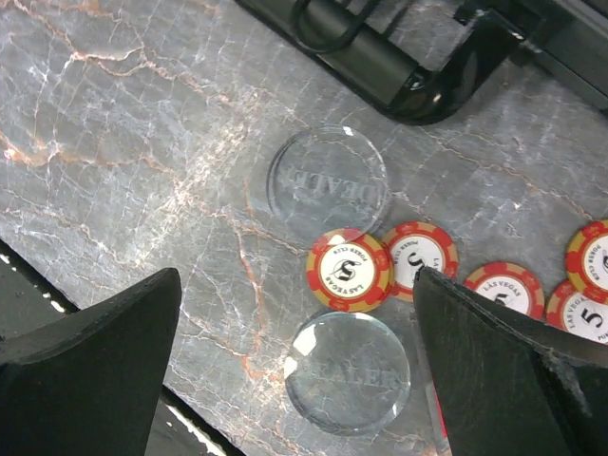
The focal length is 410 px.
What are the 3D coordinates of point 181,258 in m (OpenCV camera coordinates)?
(-0.065, 0.016, 0.219)

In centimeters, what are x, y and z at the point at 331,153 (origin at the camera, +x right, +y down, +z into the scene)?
(1.3, -3.7, 20.3)

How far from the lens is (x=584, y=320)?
0.632ft

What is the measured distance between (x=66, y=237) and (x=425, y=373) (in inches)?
8.11

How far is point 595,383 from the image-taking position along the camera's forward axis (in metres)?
0.058

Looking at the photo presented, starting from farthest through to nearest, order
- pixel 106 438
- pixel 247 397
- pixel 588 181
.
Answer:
pixel 247 397
pixel 588 181
pixel 106 438

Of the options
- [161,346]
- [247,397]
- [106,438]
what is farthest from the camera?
[247,397]

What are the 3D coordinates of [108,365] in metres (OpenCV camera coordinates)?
(-0.045, 0.031, 0.093)

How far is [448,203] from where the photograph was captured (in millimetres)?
200

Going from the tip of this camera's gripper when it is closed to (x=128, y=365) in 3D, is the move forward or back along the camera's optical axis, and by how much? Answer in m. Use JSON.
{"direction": "back", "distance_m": 0.047}

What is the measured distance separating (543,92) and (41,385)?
217 millimetres

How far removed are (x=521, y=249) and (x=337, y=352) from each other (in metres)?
0.103

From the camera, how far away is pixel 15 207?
0.228m

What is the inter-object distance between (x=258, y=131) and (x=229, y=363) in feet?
0.406

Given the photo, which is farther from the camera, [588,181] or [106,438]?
[588,181]

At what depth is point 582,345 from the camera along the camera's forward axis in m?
0.079

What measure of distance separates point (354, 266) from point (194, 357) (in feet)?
0.337

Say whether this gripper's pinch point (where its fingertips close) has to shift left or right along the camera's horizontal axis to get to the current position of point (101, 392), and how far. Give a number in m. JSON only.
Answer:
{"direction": "left", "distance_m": 0.042}

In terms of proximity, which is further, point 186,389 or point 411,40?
point 186,389

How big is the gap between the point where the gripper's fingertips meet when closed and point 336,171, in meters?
0.072

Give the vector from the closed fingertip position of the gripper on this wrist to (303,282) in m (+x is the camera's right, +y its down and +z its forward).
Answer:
(0.002, 0.011, 0.063)

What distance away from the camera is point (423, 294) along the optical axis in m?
0.138

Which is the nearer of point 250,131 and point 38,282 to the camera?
point 250,131

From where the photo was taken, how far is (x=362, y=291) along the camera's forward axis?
0.196 meters

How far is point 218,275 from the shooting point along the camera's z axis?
0.713 feet

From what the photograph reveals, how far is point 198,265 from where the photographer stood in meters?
0.218

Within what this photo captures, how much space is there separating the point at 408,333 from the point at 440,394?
0.285 feet
